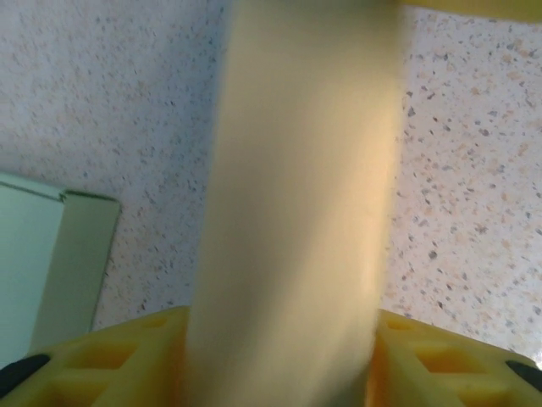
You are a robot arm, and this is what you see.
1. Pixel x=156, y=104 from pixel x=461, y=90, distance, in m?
Around 0.173 meters.
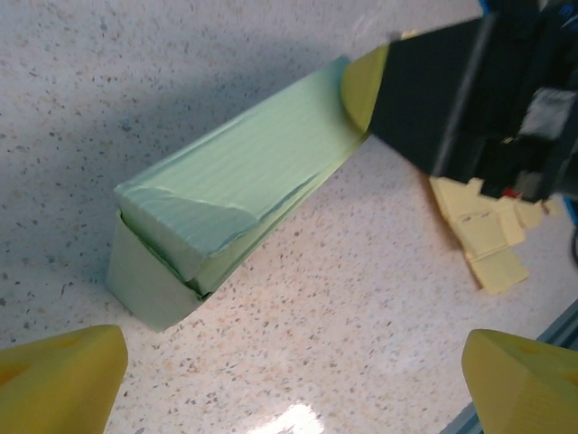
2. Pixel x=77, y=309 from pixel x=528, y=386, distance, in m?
Around 0.191 meters.
